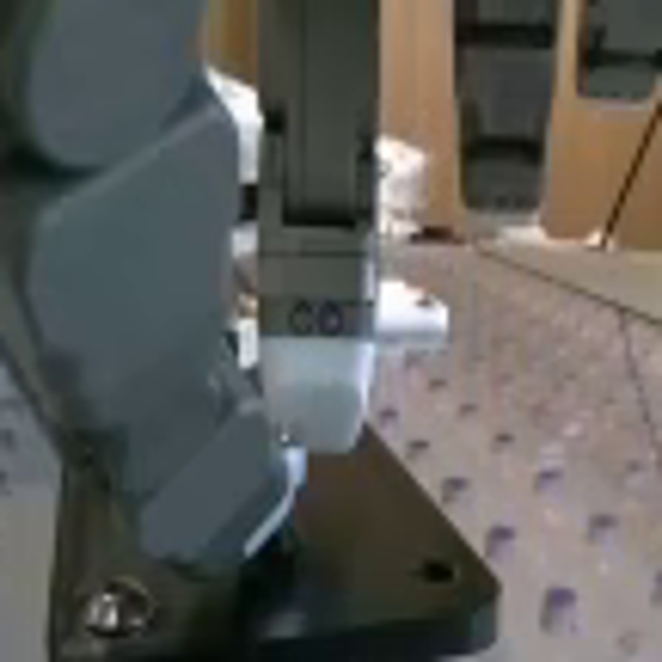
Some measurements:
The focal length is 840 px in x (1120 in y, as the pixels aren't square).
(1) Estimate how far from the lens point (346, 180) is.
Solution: It's about 5.2 inches away.
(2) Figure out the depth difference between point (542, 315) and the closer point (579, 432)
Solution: 6.0 inches behind.
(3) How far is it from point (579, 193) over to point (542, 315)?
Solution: roughly 107.8 inches
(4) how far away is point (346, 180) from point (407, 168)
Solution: My estimate is 47.4 inches.
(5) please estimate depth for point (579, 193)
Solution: It's about 117.1 inches away.
